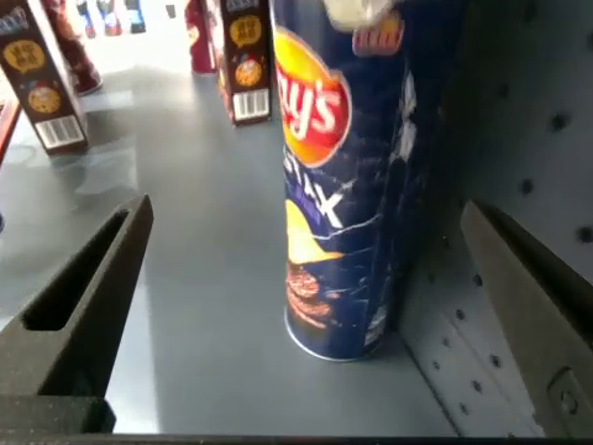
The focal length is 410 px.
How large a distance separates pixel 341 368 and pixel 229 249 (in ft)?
0.422

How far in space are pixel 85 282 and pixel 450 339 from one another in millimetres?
182

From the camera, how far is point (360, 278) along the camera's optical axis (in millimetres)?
194

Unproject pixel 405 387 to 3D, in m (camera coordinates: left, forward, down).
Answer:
(-0.066, 0.248, 0.101)

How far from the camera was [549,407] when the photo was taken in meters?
0.085

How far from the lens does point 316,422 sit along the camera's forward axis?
237mm

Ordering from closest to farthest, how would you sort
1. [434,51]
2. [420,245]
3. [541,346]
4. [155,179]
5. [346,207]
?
[541,346]
[434,51]
[346,207]
[420,245]
[155,179]

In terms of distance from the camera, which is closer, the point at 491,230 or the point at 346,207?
the point at 491,230

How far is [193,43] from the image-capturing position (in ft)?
1.739

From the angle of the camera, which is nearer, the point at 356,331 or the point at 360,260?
the point at 360,260

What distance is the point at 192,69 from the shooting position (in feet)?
1.862

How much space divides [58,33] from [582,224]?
52.8 centimetres

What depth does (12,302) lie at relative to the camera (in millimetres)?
284

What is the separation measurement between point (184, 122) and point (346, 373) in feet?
1.105

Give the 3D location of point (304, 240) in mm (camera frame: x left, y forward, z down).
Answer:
(-3, 190, 8)

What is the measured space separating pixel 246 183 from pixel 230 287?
4.72 inches

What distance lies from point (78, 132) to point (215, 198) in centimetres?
17.3

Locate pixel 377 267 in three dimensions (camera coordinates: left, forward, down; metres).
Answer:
(-0.038, 0.191, 0.021)

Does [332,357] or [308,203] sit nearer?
[308,203]

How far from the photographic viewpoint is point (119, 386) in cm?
24.5

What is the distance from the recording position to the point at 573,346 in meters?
0.078

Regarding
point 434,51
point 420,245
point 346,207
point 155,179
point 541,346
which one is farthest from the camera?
point 155,179

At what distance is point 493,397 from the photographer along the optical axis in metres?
0.192
